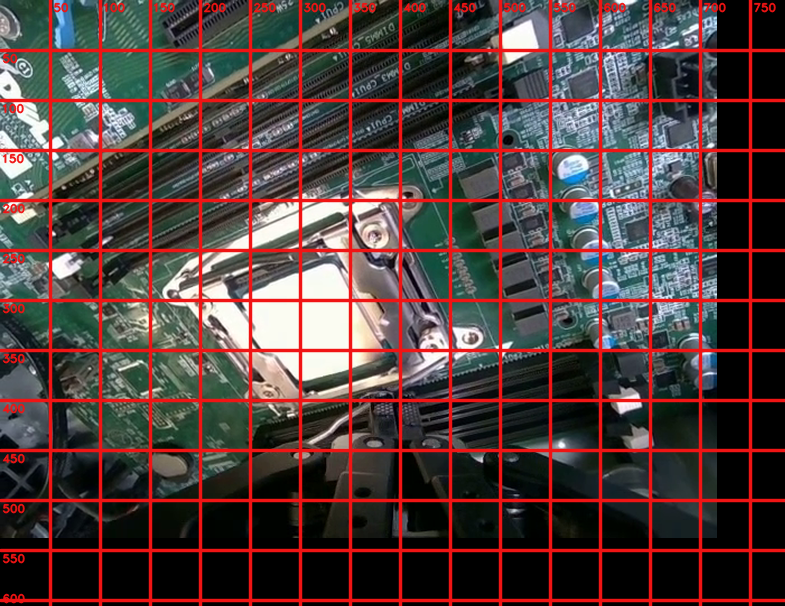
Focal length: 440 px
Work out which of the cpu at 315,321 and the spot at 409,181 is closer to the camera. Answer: the spot at 409,181
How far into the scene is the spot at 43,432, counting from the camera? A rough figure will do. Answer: about 244 mm
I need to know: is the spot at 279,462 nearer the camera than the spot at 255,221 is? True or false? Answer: true
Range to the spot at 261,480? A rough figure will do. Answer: about 87 mm
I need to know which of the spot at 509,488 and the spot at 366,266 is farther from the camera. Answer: the spot at 366,266
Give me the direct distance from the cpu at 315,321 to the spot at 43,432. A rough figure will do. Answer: about 200 mm
